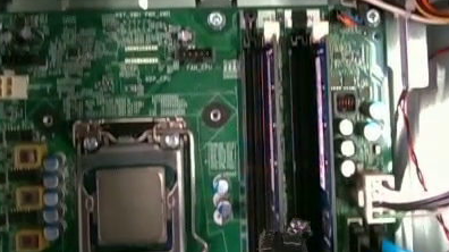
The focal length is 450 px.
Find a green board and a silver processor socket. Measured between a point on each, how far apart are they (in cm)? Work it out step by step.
Green board: pixel (65, 58), depth ≈ 20.3 cm
Silver processor socket: pixel (132, 204), depth ≈ 19.5 cm
Offset across the image ≈ 7.2 cm
Depth offset = 20.3 - 19.5 = 0.8 cm
Straight-line distance = sqrt(offset across the image^2 + depth offset^2) = sqrt(7.2^2 + 0.8^2) = 7.2 cm
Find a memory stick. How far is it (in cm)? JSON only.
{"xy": [323, 135], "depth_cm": 18.9}
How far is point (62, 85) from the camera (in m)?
0.203
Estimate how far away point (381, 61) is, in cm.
21.1
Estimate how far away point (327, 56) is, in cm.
18.9
